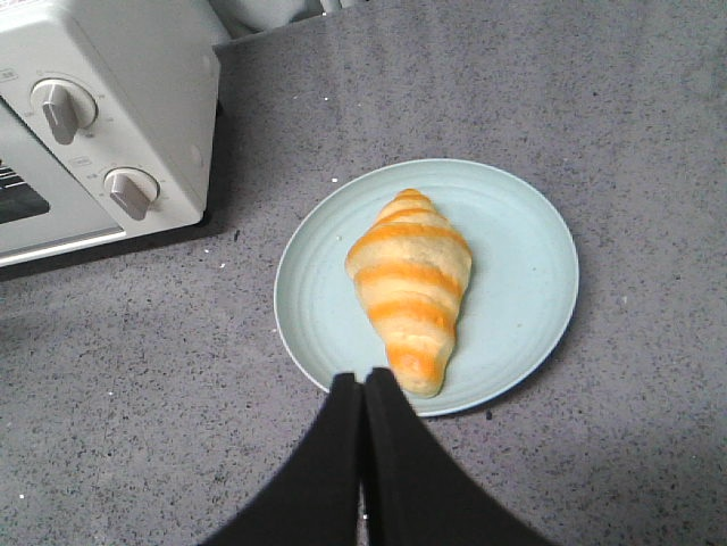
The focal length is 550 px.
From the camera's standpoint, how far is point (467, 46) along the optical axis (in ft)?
1.769

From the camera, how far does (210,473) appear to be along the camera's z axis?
346mm

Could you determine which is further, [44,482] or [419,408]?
[44,482]

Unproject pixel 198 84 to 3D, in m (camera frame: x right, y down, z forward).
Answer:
(-0.148, -0.154, 0.488)

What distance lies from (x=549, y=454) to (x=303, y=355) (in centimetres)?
15.7

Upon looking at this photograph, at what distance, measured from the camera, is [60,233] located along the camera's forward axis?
442mm

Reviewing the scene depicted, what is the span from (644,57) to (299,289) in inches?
13.80

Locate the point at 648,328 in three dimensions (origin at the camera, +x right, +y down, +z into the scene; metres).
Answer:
(0.169, 0.040, 0.339)

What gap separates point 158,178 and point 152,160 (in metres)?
0.015

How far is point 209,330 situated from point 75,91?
7.07 inches

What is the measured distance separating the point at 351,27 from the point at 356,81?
9.5cm

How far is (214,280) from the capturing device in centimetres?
43.7

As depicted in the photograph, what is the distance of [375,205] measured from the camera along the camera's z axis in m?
0.434

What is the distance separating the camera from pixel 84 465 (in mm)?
368

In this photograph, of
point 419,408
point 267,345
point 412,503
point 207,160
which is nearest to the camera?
point 412,503

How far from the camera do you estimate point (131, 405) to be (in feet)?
1.271

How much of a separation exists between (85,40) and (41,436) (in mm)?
264

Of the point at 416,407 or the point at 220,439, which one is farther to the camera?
the point at 220,439

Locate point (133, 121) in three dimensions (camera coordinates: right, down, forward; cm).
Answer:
(-15.2, -9.1, 36.4)

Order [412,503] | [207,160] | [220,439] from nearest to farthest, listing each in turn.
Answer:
[412,503] → [220,439] → [207,160]

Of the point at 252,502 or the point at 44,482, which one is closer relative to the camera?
the point at 252,502

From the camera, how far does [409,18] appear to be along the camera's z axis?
59.0cm

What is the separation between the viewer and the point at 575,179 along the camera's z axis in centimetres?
41.6
